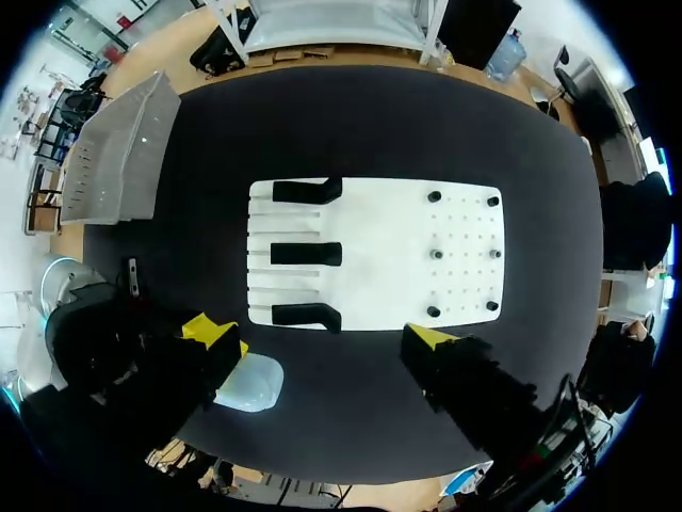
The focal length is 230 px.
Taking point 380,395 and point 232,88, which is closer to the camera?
point 380,395

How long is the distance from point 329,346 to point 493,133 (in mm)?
345

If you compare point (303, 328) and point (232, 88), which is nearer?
point (303, 328)

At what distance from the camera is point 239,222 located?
24.1 centimetres

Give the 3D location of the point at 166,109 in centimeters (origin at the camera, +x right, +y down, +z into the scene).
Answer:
(-24.9, -21.6, 23.1)

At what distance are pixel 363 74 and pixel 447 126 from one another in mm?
129

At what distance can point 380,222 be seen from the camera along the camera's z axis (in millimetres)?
222

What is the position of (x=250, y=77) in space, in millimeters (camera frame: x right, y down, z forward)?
(-114, -253, 248)

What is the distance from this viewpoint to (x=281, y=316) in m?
0.20

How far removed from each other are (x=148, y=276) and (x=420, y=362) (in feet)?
1.14

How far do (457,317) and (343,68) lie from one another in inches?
13.57

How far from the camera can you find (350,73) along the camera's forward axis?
23.4cm

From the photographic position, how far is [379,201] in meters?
0.22

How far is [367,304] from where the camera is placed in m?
0.22

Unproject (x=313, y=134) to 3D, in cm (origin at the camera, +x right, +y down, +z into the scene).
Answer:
(-1.6, -13.1, 23.5)

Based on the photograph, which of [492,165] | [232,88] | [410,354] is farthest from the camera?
[232,88]

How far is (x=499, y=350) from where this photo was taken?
0.688ft

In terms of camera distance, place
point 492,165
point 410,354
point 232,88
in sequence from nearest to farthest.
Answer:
point 410,354
point 492,165
point 232,88

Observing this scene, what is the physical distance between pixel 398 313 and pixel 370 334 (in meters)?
0.04

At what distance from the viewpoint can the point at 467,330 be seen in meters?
0.21

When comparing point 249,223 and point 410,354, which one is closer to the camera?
point 410,354

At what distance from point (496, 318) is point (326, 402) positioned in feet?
0.75

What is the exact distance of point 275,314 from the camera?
0.669 ft
